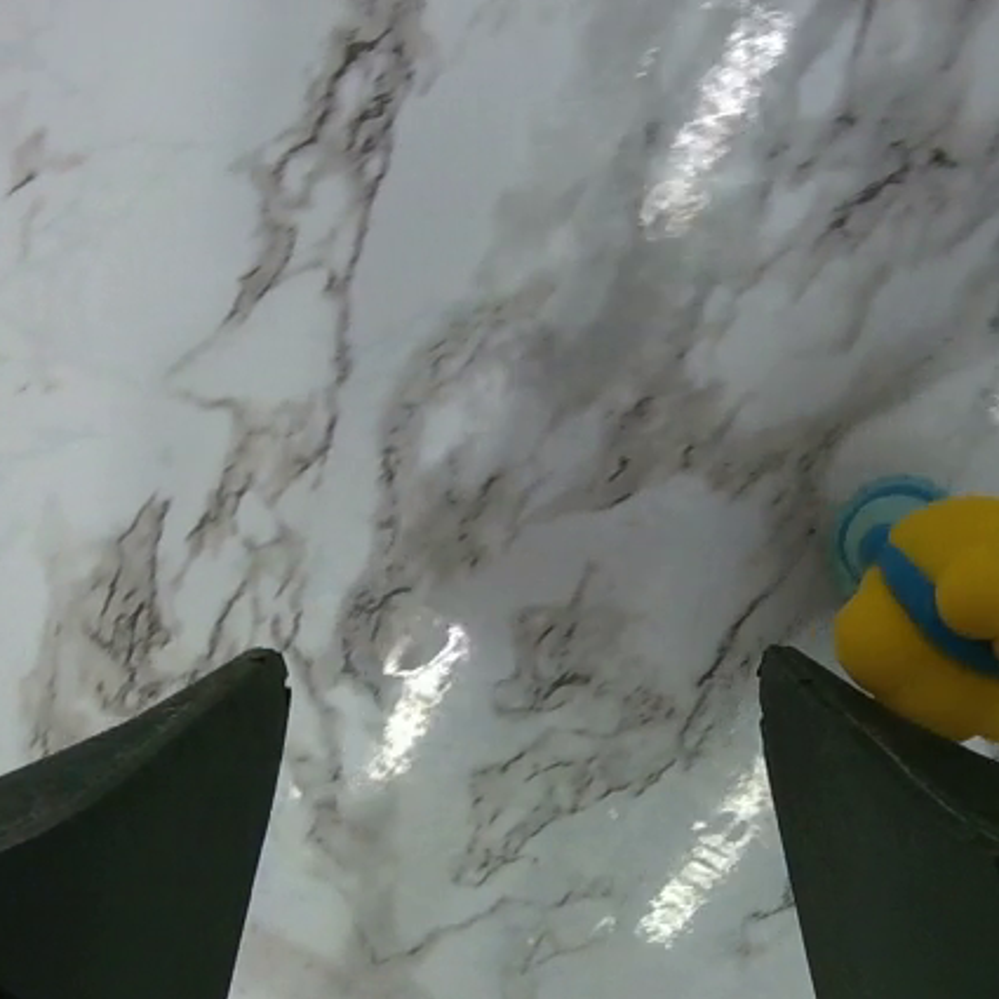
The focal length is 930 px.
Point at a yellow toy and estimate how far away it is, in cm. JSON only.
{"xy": [971, 619], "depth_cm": 11.2}
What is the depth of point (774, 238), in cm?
14.6
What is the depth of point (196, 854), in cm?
11.1
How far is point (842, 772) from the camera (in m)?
0.107
